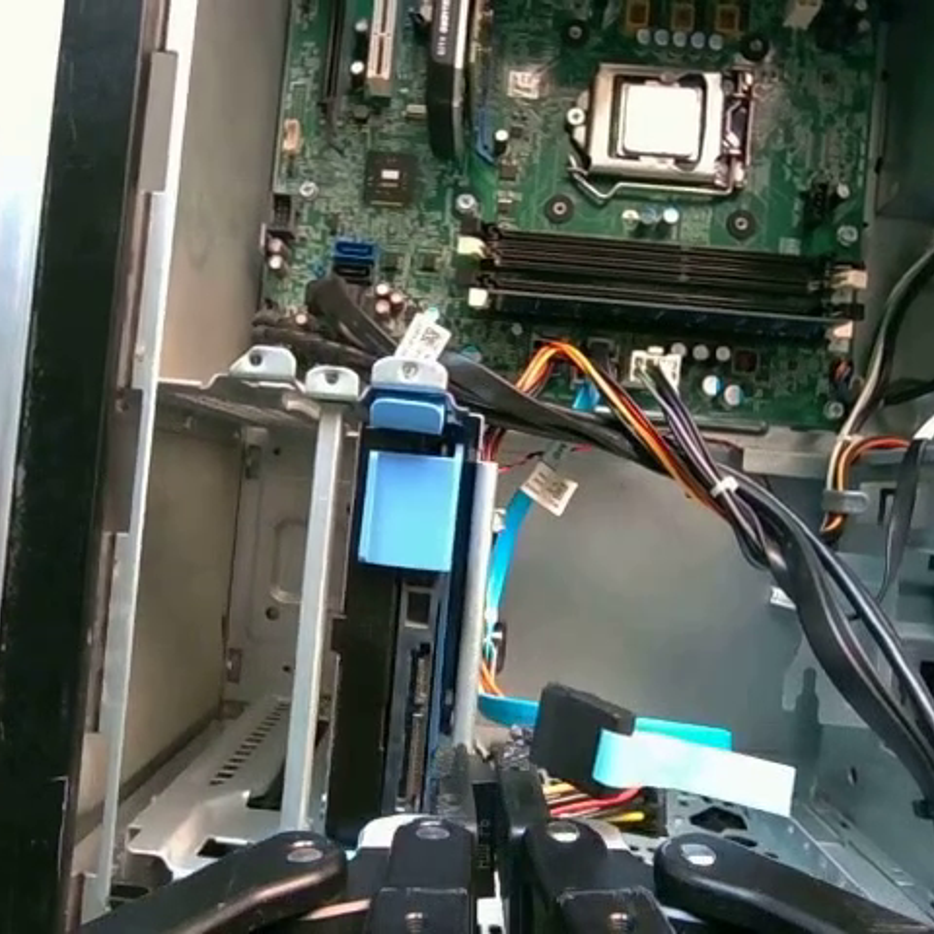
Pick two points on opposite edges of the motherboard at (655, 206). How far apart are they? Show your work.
Real span ~ 24.4 cm
Edges: (274, 184), (863, 218)
Span in pixels = sqrt((863 - 274)**2 + (218 - 184)**2) = 590 px
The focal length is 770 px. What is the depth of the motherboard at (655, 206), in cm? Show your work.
Depth = focal length * real span / span in pixels = 770 * 24.4 / 590 = 31.8 cm
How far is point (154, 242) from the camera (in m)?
0.169
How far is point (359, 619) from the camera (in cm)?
18.1
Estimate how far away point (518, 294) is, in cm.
28.7
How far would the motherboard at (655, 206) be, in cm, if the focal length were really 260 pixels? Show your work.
Depth = focal length * real span / span in pixels = 260 * 24.4 / 590 = 10.8 cm
